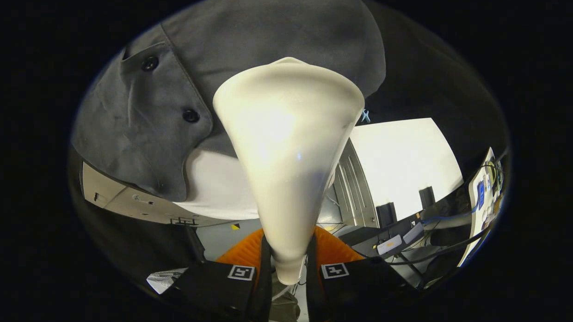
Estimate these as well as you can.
> What's the camera's distance to the surface at [176, 156] (meters)? A rough figure will do.
0.14 metres
> Judging from the image, how far is the surface at [393, 172] from the surface at [169, 115] (meters)? A rough figure will do.
0.56 metres
> How far into the scene is the surface at [169, 115], counting from the camera (meters)? A rough figure will do.
0.10 metres
> For my depth test, please say which of the surface at [352, 235] and the surface at [393, 172] is the farther object.
the surface at [352, 235]
